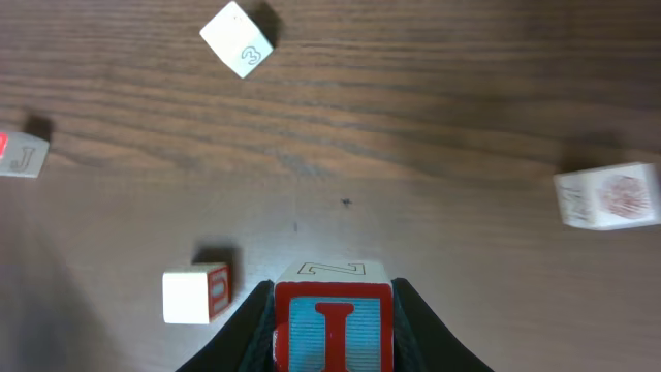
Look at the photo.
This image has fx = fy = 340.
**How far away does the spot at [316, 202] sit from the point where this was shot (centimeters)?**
22.5 centimetres

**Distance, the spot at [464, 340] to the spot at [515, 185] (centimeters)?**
10.0 centimetres

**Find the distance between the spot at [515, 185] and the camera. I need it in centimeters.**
20.4 centimetres

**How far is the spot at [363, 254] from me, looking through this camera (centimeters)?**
21.8 centimetres

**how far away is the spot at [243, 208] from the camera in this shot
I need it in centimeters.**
23.4 centimetres

